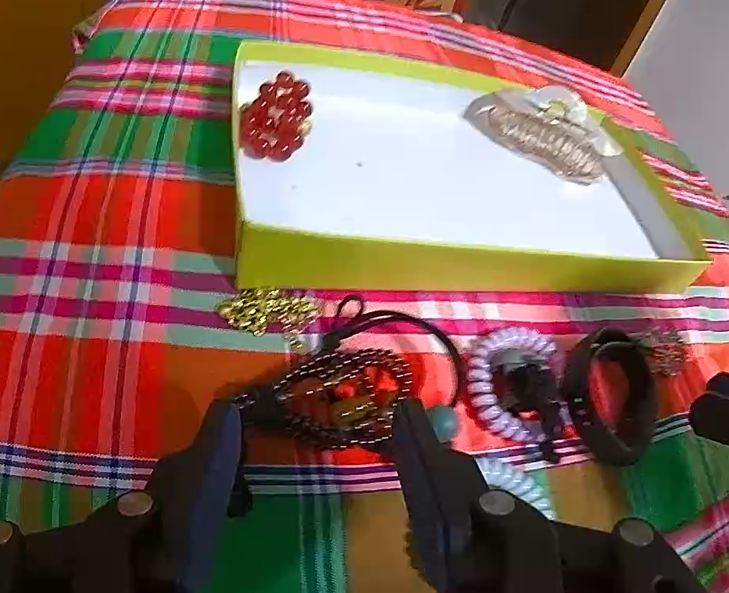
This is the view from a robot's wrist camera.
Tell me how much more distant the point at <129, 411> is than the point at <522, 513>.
6.4 centimetres
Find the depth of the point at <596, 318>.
22.9 centimetres
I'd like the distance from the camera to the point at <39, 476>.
11.6 centimetres
